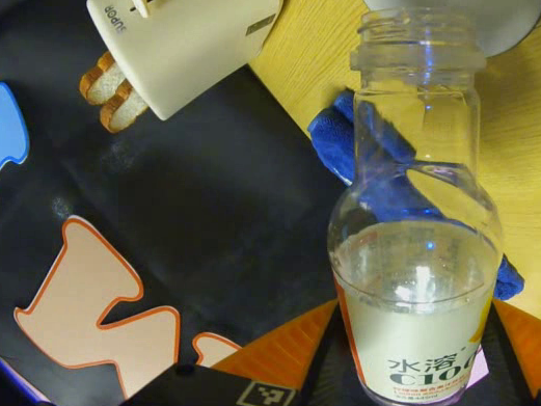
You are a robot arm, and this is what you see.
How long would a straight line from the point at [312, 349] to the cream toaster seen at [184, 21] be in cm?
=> 25.9 centimeters.
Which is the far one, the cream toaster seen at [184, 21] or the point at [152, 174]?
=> The point at [152, 174].
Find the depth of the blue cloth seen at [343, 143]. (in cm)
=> 31.8 centimeters.
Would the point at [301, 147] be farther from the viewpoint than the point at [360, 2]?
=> Yes.
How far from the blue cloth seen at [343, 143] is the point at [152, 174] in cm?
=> 29.0 centimeters.
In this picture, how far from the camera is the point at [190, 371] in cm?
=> 9.2 centimeters.
